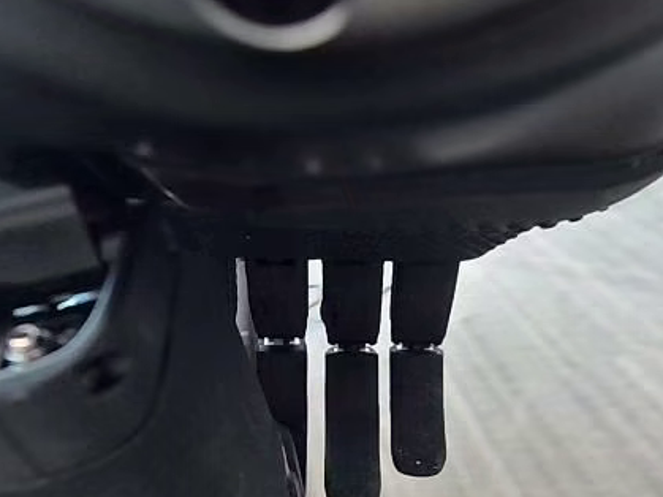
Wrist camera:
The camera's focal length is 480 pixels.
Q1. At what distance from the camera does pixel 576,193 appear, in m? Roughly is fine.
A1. 0.06 m

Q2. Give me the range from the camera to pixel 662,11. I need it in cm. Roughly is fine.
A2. 5 cm

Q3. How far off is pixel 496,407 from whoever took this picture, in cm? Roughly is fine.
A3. 71 cm

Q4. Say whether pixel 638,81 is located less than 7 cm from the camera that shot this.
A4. Yes

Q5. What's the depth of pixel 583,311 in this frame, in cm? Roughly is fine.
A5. 78 cm

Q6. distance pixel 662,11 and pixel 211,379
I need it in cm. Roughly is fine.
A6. 7 cm

